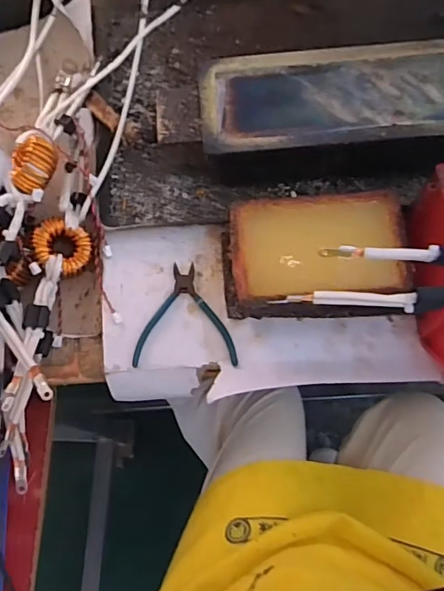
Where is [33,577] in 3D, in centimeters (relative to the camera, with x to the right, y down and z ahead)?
(-24.4, 36.5, 59.4)

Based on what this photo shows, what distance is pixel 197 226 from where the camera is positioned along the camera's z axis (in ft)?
2.161

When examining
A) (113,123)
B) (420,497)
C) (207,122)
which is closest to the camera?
(420,497)

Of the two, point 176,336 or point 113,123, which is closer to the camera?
point 176,336

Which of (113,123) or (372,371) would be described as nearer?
(372,371)

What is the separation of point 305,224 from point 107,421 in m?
0.871

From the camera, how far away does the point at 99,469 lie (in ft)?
3.540

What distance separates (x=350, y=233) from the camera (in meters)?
0.581

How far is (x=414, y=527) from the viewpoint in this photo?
0.525m

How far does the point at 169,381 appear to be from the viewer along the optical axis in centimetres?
59.9

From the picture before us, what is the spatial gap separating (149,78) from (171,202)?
0.212 metres

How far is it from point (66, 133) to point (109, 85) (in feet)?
0.366

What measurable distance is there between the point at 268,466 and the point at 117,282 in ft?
1.002

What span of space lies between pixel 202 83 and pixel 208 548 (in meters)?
0.567

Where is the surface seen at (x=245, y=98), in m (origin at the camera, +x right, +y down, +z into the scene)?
(0.030, -0.243, 0.627)

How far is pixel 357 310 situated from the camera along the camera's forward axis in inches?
23.75

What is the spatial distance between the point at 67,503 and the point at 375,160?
39.59 inches

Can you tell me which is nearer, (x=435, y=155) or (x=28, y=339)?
(x=28, y=339)

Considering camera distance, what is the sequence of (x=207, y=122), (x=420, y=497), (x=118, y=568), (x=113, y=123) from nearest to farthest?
1. (x=420, y=497)
2. (x=207, y=122)
3. (x=113, y=123)
4. (x=118, y=568)

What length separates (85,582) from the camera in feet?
3.272

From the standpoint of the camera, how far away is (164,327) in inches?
24.11

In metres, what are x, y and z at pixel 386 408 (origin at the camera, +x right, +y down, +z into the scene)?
(0.221, 0.153, 0.635)

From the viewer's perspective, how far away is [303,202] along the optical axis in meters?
0.599
